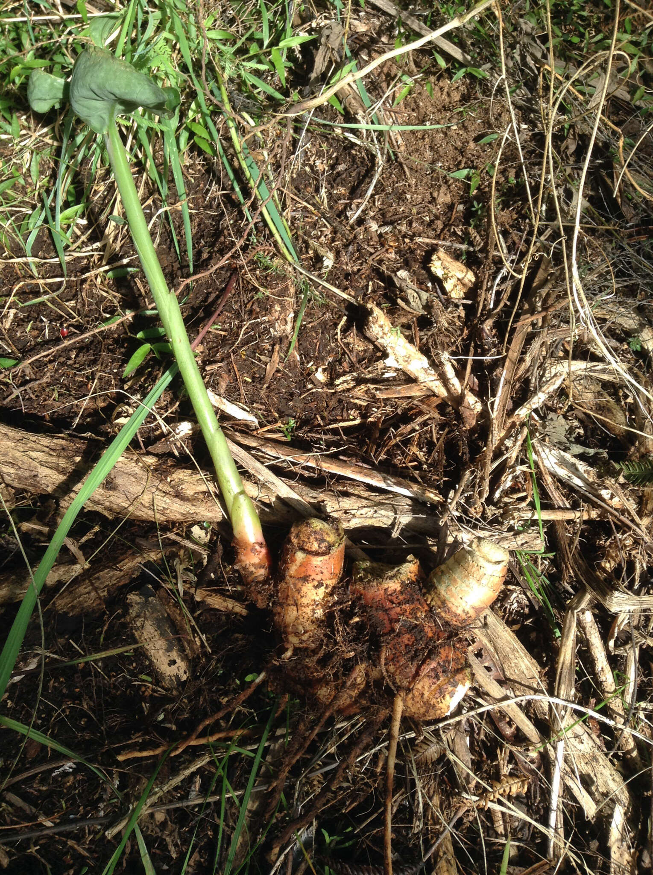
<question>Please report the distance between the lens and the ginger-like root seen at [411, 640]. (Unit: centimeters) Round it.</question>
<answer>57 centimeters</answer>
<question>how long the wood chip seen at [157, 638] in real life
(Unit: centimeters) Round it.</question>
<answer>9 centimeters</answer>
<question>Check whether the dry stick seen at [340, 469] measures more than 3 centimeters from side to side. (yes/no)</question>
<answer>No</answer>
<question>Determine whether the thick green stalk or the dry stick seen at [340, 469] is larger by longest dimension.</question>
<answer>The thick green stalk</answer>
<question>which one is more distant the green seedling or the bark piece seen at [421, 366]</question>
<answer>The bark piece</answer>
